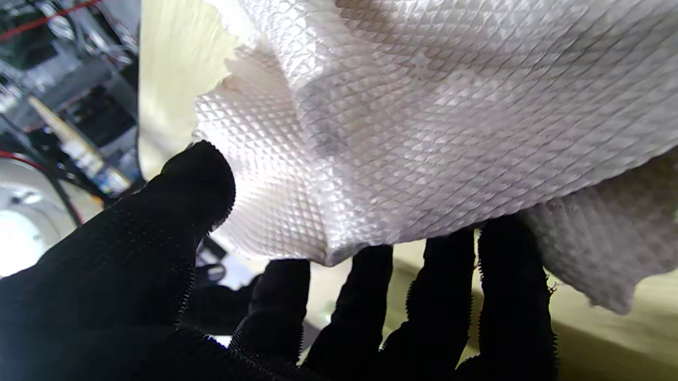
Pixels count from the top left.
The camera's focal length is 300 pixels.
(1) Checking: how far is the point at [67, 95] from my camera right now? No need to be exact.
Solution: 2.28 m.
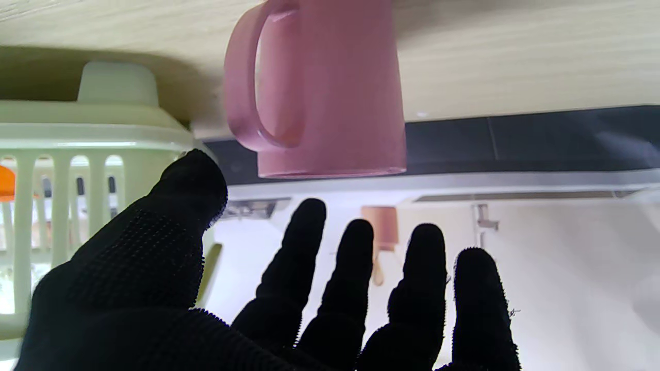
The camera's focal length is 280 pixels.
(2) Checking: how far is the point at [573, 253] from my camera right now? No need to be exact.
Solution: 0.47 m.
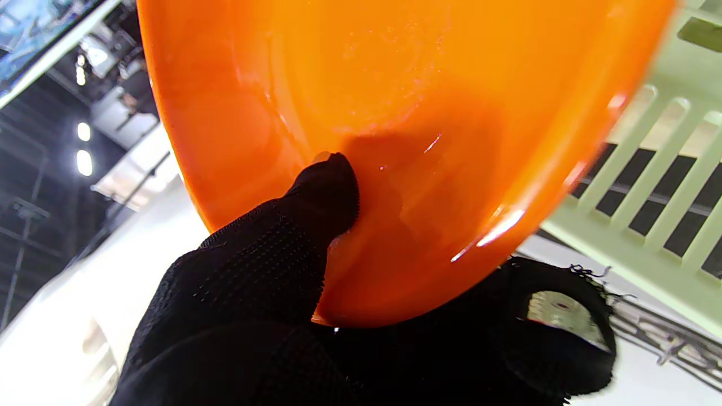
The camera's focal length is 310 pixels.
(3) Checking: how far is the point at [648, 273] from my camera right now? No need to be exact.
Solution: 0.18 m.
